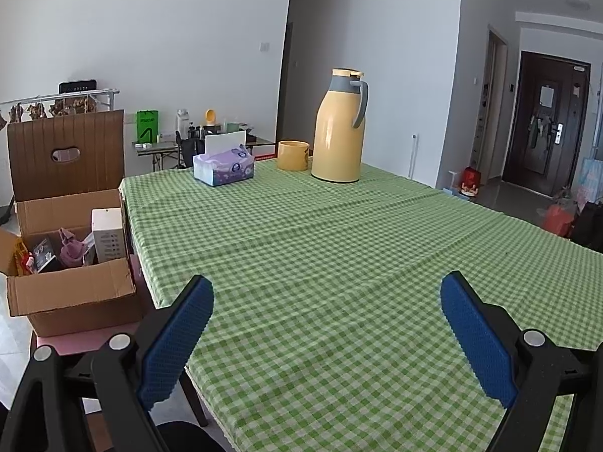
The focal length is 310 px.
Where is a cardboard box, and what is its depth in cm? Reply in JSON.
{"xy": [84, 298], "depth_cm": 42.0}
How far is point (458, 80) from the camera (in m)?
2.798
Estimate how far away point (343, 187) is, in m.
0.809
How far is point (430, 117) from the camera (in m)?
2.970
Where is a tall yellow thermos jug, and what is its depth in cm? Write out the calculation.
Position in the image: (339, 120)
Edge pixels: (316, 123), (364, 128)
Size in pixels = sqrt((364 - 316)^2 + (128 - 123)^2) = 48 px
Real size ≈ 13.2 cm
Depth = focal length * real size / size in pixels = 310 * 13.2 / 48 = 85.2 cm
